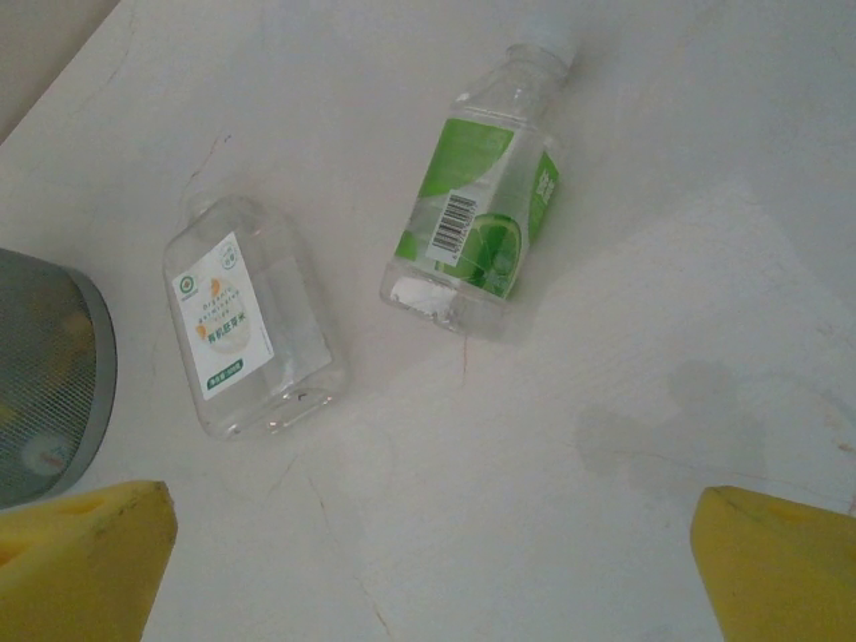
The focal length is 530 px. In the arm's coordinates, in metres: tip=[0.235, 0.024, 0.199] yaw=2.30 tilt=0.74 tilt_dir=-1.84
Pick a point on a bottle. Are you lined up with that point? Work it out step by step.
Bottle: at (262, 367)
Going straight down, the gripper lands at: (598, 437)
Error right in the image ≈ -0.173 m
Error up in the image ≈ 0.036 m
Image right, in the arm's axes = (cos(yaw), sin(yaw)) = (cos(2.30), sin(2.30)) = (-0.666, 0.746)
Image up, in the arm's axes = (-sin(yaw), cos(yaw)) = (-0.746, -0.666)
Move = error right × image right + error up × image up = -0.173 × (-0.666, 0.746) + 0.036 × (-0.746, -0.666) = (0.088, -0.153) m
Goal = tip + move = (0.235, 0.024) + (0.088, -0.153) = (0.323, -0.129) m
Length of the move = √(0.088² + (-0.153)²) = 0.177 m
Lined up (within 0.02 m)? 0.177 ≥ 0.02, so no
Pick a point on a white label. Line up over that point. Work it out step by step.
White label: at (224, 327)
Going straight down, the gripper lands at: (598, 437)
Error right in the image ≈ -0.207 m
Error up in the image ≈ 0.060 m
Image right, in the arm's axes = (cos(yaw), sin(yaw)) = (cos(2.30), sin(2.30)) = (-0.666, 0.746)
Image up, in the arm's axes = (-sin(yaw), cos(yaw)) = (-0.746, -0.666)
Move = error right × image right + error up × image up = -0.207 × (-0.666, 0.746) + 0.060 × (-0.746, -0.666) = (0.093, -0.194) m
Goal = tip + move = (0.235, 0.024) + (0.093, -0.194) = (0.328, -0.170) m
Length of the move = √(0.093² + (-0.194)²) = 0.215 m
Lined up before the move (within 0.02 m)? 0.215 ≥ 0.02, so no
